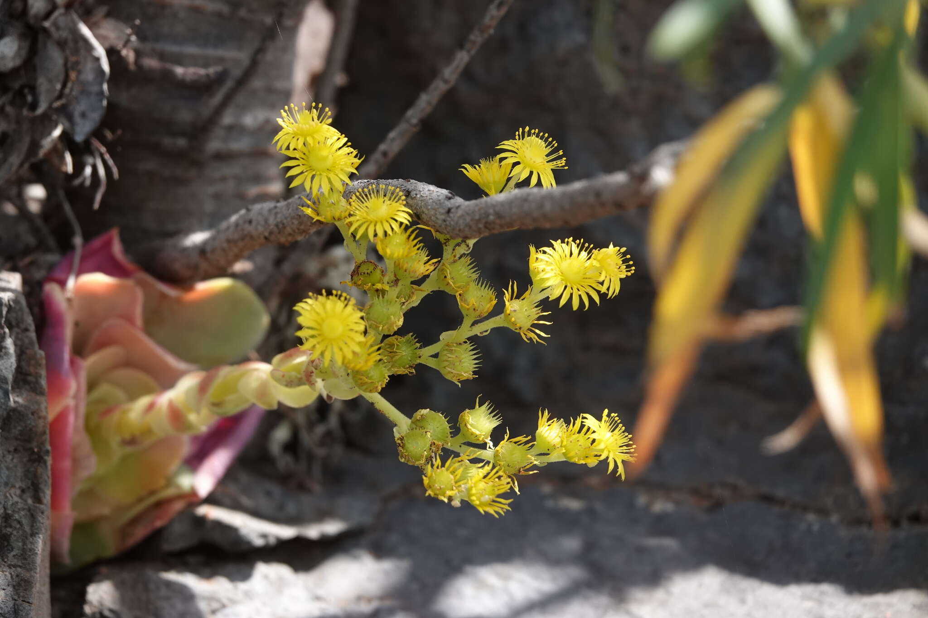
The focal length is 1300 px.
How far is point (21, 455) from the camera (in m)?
0.46
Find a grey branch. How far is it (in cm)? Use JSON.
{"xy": [427, 211], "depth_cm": 38.8}
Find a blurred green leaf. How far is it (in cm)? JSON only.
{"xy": [855, 164], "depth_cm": 27.0}
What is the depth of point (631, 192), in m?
0.32
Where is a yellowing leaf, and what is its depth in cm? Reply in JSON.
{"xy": [849, 365], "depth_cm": 27.2}
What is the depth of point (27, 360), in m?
0.47
